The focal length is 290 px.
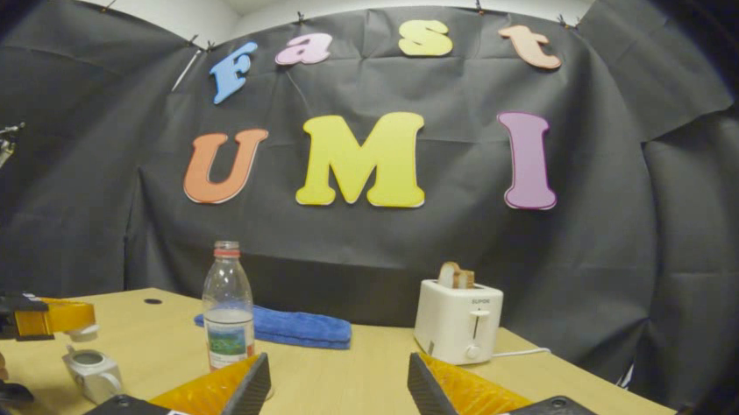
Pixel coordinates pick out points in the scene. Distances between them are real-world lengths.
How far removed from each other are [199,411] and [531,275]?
27.85 inches

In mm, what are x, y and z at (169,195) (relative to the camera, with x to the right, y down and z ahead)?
(-741, -71, 862)

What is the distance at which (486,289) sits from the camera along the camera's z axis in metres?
0.473

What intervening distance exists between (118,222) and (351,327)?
105.3 centimetres

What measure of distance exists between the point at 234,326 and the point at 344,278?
432 mm

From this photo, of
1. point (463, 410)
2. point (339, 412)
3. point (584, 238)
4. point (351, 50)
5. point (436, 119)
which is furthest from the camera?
point (351, 50)

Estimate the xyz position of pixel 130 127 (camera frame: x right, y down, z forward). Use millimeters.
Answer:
(-1064, -461, 887)

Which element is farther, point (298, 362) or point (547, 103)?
point (547, 103)

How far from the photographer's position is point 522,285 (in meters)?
0.596

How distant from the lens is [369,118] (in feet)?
2.524

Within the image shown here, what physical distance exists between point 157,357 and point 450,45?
1.234 meters

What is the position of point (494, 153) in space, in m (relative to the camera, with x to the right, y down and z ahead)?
(0.316, -0.159, 0.651)

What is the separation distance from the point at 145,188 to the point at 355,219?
925 millimetres

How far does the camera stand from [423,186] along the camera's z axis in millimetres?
687

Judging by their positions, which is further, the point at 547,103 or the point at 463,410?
the point at 547,103

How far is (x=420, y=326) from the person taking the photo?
562 millimetres

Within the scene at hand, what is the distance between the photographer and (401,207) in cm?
68.5

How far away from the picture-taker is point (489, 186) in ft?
2.092

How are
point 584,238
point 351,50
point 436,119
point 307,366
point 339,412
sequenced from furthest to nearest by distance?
point 351,50
point 436,119
point 584,238
point 307,366
point 339,412

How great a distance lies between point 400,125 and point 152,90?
49.57 inches

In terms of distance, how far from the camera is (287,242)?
2.348ft

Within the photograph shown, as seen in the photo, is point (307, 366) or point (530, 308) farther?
point (530, 308)

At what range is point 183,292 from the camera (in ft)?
2.514
